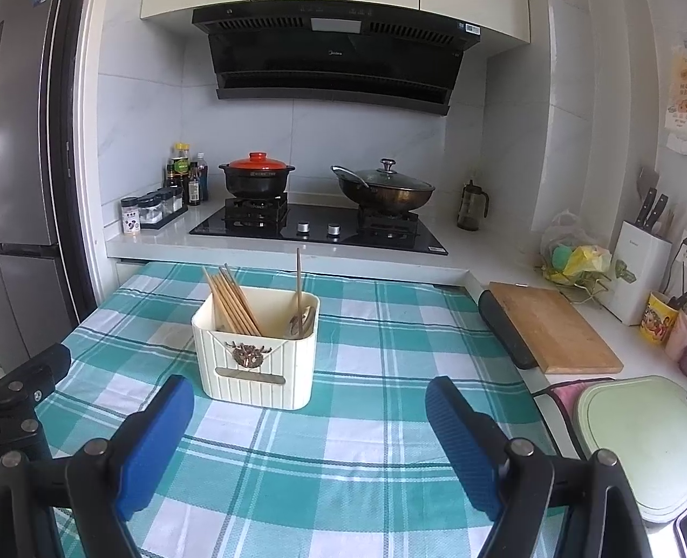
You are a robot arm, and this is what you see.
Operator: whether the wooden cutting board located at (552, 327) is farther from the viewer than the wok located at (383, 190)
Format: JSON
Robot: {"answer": false}
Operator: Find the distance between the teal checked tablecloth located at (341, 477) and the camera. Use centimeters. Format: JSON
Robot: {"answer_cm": 34.7}
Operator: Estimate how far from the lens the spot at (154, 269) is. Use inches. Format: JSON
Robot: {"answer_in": 30.4}
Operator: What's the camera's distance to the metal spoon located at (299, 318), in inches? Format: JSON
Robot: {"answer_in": 19.1}
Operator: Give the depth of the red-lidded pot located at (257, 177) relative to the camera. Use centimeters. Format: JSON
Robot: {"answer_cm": 96.1}
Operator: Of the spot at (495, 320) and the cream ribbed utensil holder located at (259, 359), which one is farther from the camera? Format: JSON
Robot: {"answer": "spot at (495, 320)"}
